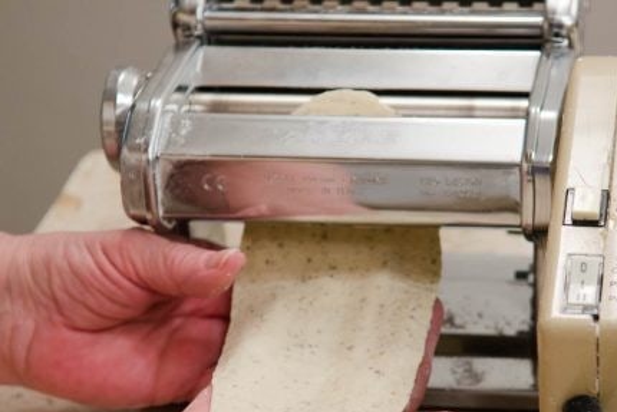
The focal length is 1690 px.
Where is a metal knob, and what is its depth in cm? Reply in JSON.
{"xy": [118, 109], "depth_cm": 75.2}
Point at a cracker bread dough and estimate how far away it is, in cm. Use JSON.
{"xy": [323, 336], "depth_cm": 75.1}
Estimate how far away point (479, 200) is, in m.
0.722
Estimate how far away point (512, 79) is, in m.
0.763
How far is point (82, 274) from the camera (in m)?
0.774
